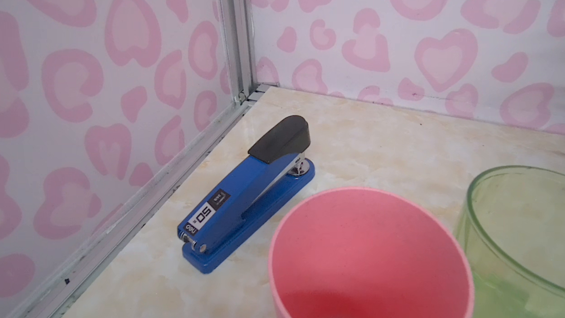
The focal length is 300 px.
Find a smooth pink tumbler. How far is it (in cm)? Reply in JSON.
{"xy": [369, 272], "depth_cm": 18.0}
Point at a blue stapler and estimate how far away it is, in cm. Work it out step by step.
Pixel: (276, 170)
Endpoints: (183, 254), (309, 136)
Apparent size = √((309 − 183)² + (254 − 136)²) = 173 px
Actual size ≈ 14.5 cm
Distance = focal length × actual size ÷ apparent size = 300 × 14.5 ÷ 173 = 25.1 cm
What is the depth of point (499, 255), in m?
0.138
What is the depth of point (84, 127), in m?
0.289
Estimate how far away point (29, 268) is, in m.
0.268
